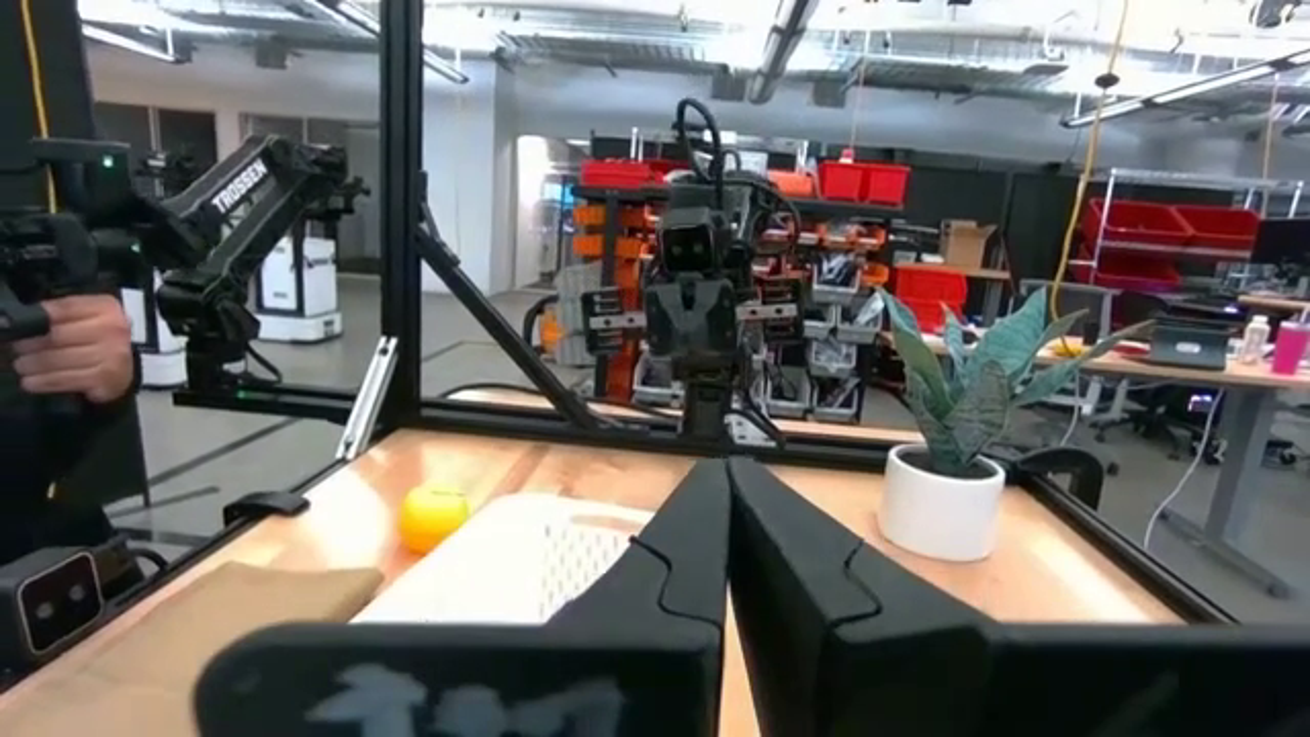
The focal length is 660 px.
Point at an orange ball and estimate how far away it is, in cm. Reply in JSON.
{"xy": [434, 508], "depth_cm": 49.4}
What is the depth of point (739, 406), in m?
0.800
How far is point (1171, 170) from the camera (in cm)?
457.4
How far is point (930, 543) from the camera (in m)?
0.557
